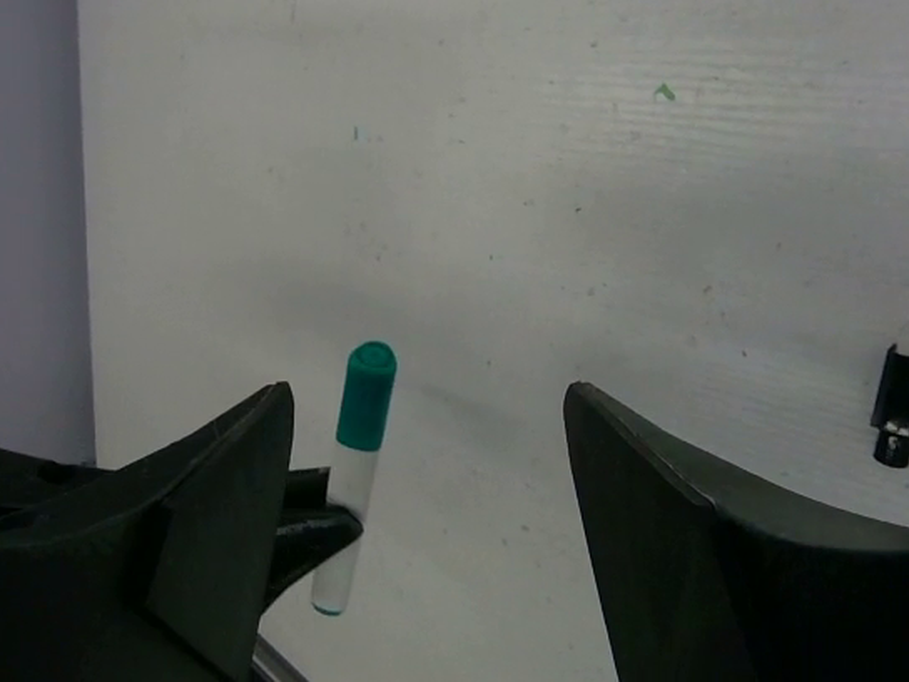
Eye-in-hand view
Operator: i wonder if the green cap is wider than 2.9 centimetres
Robot: Nope
